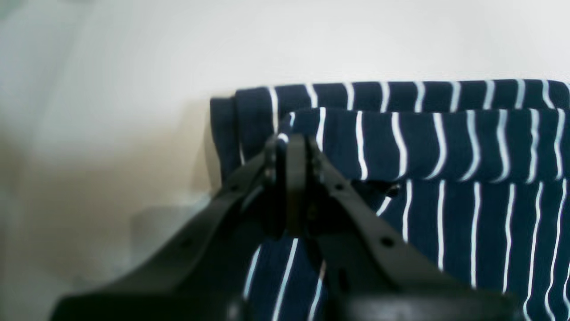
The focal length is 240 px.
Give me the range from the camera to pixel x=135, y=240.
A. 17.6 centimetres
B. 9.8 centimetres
A.
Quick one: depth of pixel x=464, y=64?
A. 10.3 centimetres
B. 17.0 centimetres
B.
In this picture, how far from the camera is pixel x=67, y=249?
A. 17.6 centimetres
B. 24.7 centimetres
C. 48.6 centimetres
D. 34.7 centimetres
A.
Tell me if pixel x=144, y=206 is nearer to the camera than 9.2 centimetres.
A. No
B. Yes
A.
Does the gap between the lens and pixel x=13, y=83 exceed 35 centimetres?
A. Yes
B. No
B.
